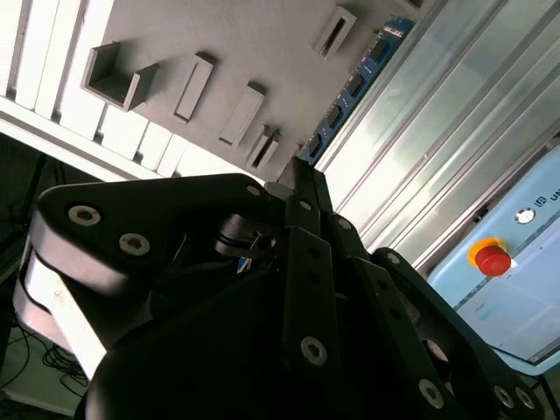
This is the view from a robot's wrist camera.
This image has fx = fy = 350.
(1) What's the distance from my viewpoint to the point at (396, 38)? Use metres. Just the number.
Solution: 0.150
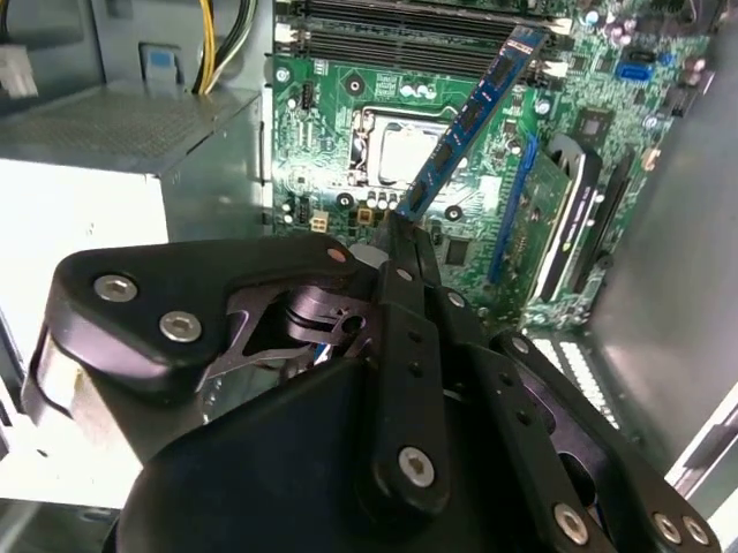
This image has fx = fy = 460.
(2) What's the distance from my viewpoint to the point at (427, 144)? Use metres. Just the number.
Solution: 0.284
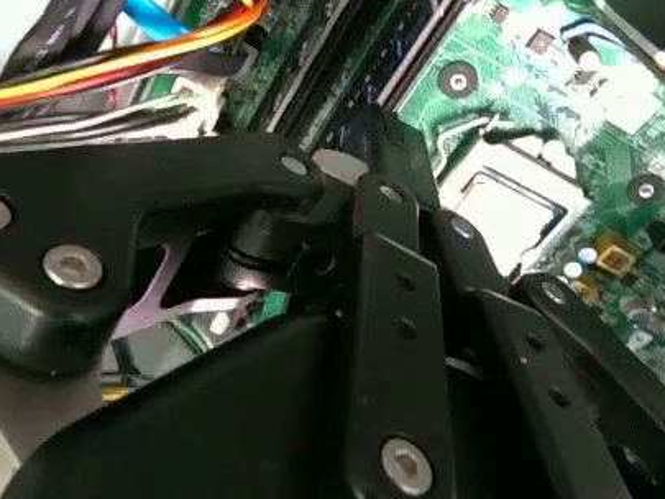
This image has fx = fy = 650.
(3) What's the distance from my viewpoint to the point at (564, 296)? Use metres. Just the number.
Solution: 0.123
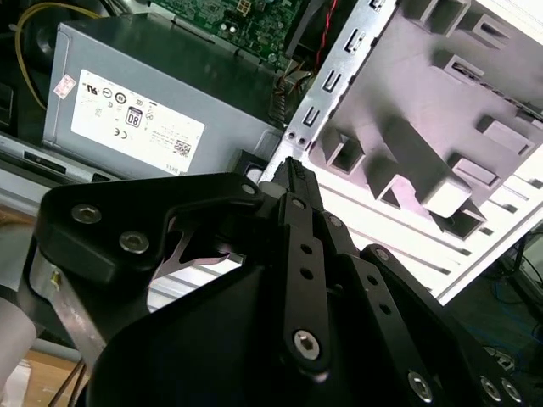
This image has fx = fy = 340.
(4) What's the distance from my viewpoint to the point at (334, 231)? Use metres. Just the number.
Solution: 0.119
